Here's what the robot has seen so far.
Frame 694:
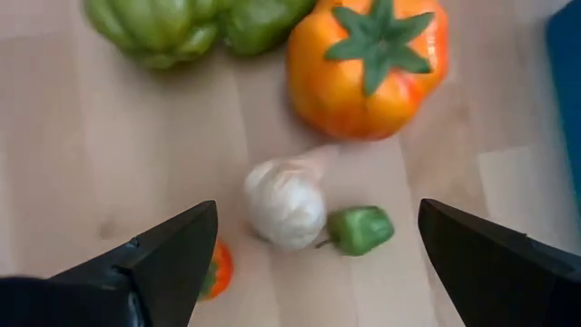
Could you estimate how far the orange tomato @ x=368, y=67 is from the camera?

0.126 m

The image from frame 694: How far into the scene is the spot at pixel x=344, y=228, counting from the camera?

0.158 m

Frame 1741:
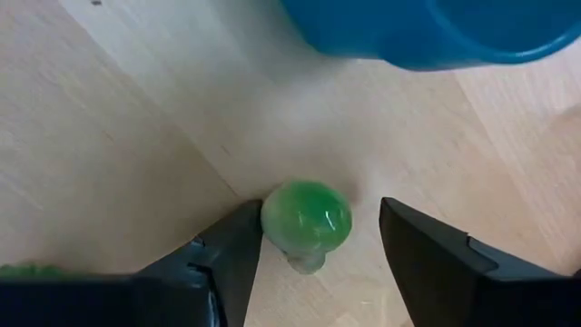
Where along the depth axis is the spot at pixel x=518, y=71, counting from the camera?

0.121 m

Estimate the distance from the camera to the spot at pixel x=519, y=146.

0.127 m

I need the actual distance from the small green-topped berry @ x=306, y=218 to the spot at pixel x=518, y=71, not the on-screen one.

0.108 m

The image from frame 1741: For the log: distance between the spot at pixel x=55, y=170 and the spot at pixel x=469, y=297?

0.119 m

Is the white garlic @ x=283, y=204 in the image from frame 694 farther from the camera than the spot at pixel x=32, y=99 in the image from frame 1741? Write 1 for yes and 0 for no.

1

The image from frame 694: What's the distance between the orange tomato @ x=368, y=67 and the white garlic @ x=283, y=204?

0.071 m

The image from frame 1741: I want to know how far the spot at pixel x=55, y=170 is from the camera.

0.093 m

